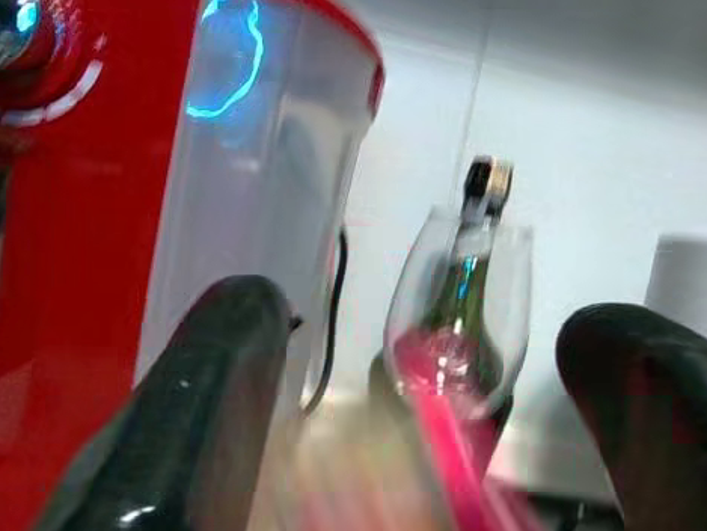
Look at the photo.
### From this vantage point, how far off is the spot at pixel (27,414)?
It's roughly 277 mm from the lens.

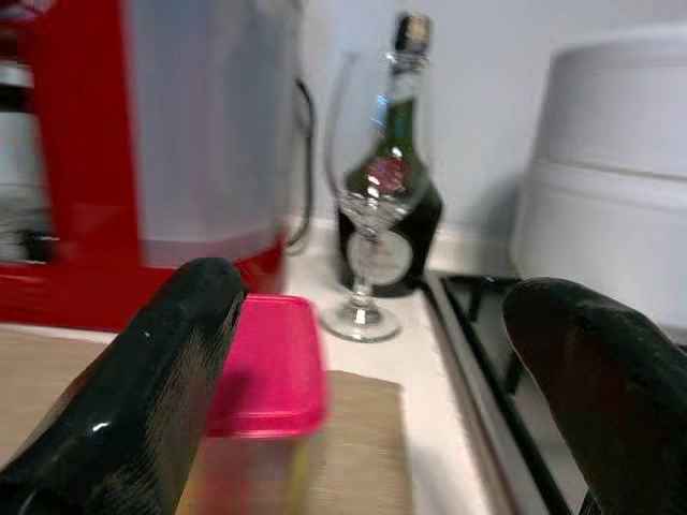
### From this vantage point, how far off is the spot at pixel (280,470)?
It's roughly 151 mm from the lens.

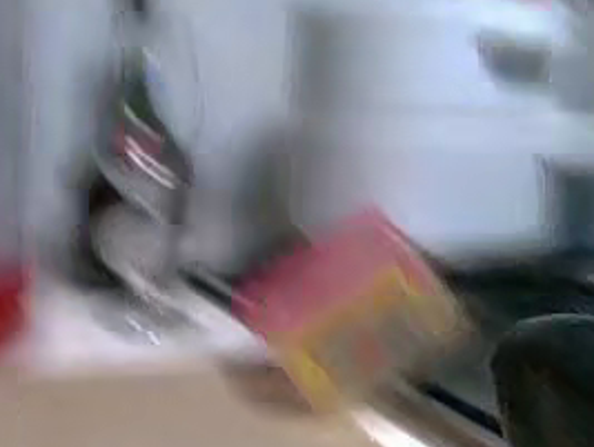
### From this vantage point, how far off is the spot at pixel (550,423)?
It's roughly 94 mm from the lens.

